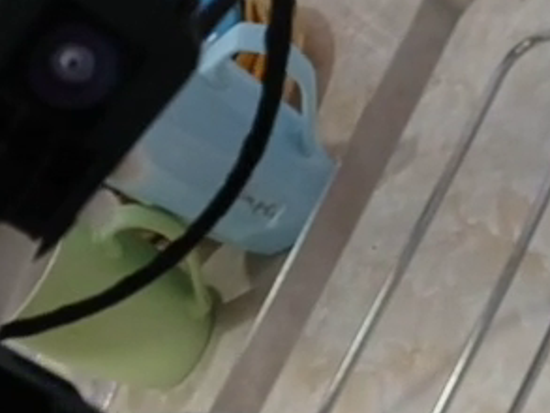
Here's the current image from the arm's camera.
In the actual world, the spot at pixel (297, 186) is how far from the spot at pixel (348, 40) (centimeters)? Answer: 13.6 cm
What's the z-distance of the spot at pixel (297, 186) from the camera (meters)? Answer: 0.456 m
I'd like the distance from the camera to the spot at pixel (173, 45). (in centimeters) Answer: 15.7 cm
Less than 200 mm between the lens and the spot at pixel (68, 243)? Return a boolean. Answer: false
